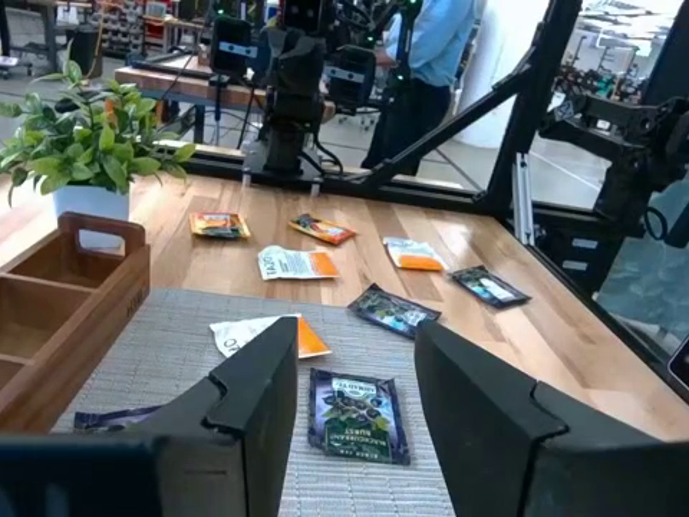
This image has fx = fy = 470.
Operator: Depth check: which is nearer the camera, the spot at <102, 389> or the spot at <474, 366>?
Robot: That's the spot at <474, 366>.
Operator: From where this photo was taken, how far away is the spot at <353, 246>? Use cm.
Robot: Estimated at 58.5 centimeters.
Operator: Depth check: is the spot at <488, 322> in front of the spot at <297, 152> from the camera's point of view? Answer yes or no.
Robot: yes
